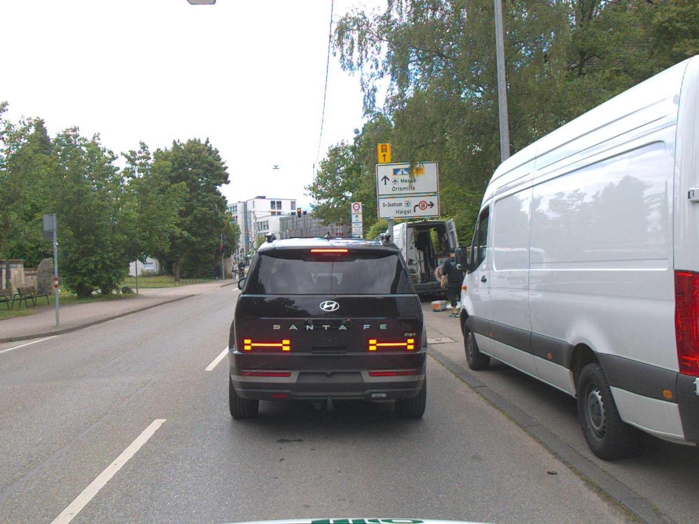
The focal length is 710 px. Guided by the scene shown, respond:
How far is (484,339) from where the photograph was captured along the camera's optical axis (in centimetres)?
914

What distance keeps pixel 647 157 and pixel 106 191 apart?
30.2 metres

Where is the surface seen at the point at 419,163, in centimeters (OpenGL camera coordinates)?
(228, 304, -2294)

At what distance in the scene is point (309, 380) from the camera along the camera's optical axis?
240 inches

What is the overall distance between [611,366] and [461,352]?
634 centimetres

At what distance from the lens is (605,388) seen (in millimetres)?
5469

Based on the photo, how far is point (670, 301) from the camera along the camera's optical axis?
4.31m

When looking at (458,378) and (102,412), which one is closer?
(102,412)

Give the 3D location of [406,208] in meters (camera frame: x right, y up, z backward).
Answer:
(1.87, 1.64, -22.98)

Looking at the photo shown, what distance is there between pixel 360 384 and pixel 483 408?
2060mm

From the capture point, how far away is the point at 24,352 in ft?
45.2

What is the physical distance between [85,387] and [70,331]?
1063 centimetres

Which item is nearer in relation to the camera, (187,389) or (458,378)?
(187,389)

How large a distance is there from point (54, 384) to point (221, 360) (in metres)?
2.47

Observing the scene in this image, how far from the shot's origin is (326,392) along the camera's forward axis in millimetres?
5970

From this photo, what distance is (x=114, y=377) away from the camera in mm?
9498

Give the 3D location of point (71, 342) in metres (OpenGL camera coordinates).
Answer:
(-6.07, -1.68, -15.27)

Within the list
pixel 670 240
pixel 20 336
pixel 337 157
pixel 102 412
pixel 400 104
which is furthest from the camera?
pixel 337 157

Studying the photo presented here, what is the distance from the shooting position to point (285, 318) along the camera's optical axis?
5.93 metres

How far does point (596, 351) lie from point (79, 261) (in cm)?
2969

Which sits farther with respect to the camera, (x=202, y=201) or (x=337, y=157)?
(x=337, y=157)

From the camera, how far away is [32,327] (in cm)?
1905

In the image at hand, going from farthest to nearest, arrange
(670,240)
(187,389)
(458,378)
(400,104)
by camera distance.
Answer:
(400,104) → (458,378) → (187,389) → (670,240)
